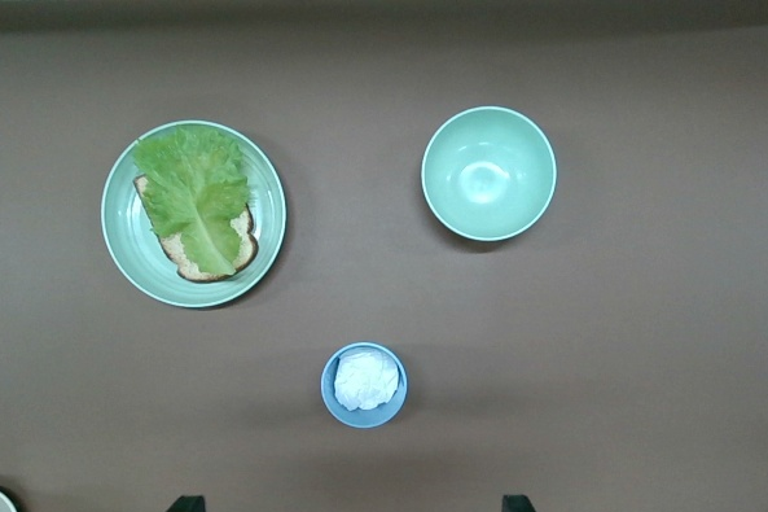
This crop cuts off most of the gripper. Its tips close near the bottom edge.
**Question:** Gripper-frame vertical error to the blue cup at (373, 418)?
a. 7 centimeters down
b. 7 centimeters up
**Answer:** a.

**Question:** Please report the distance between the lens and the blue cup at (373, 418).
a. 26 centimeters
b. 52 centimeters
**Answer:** b.

